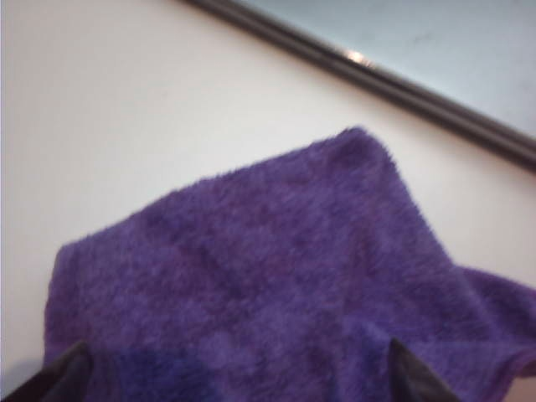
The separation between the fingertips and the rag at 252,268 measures 0.042 m.
